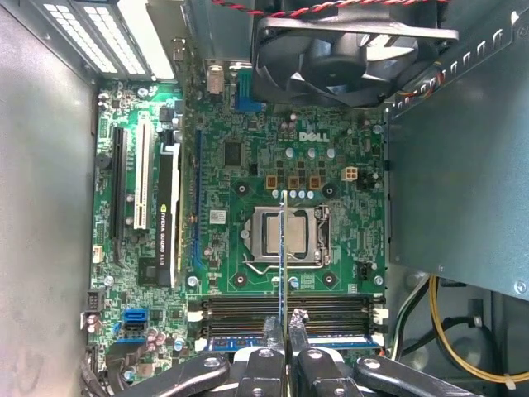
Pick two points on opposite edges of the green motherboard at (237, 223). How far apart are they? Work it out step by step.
True size ≈ 24.4 cm
Opposite edges: (93, 214), (384, 234)
Apparent size = sqrt((384 - 93)^2 + (234 - 214)^2) = 292 px
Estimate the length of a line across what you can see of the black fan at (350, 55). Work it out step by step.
True size ≈ 9.6 cm
Opposite edges: (252, 60), (438, 52)
Apparent size = sqrt((438 - 252)^2 + (60 - 52)^2) = 186 px
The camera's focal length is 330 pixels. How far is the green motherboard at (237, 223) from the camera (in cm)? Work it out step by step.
Depth = focal length * true size / apparent size = 330 * 24.4 / 292 = 27.6 cm
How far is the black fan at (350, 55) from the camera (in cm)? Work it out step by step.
Depth = focal length * true size / apparent size = 330 * 9.6 / 186 = 17.0 cm
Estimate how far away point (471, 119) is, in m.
0.19
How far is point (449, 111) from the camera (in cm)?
21.5
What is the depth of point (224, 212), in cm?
27.4
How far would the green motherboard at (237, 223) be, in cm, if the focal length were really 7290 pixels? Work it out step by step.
Depth = focal length * true size / apparent size = 7290 * 24.4 / 292 = 609.2 cm
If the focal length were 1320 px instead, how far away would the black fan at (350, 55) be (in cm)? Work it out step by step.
Depth = focal length * true size / apparent size = 1320 * 9.6 / 186 = 68.1 cm
